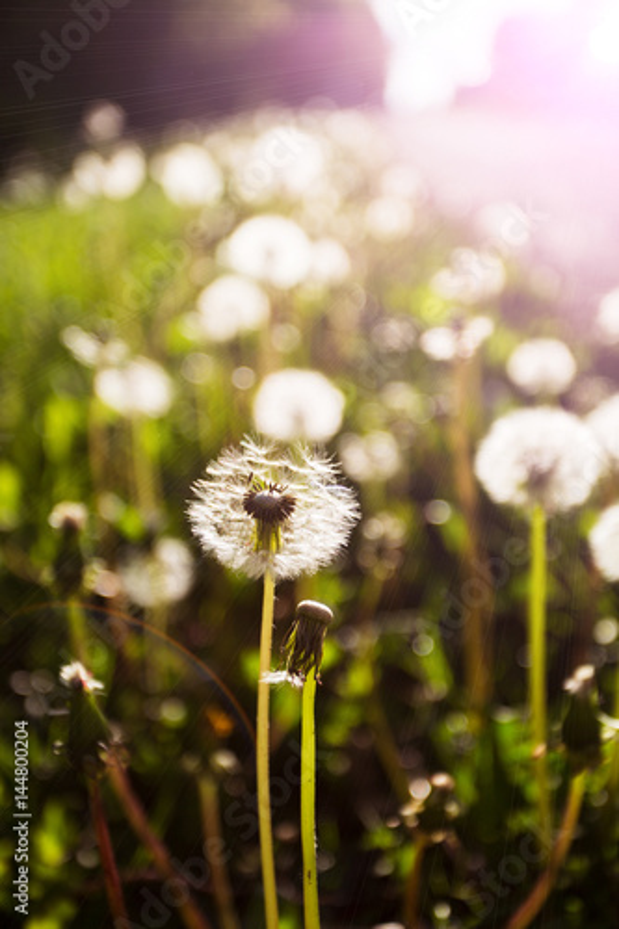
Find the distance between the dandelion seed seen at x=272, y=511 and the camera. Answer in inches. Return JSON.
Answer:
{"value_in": 13.8}
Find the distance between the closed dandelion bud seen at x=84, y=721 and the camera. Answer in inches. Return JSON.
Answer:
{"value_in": 15.0}
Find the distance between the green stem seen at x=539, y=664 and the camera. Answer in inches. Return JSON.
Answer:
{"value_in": 18.1}
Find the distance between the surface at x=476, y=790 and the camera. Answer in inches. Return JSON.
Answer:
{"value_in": 20.0}
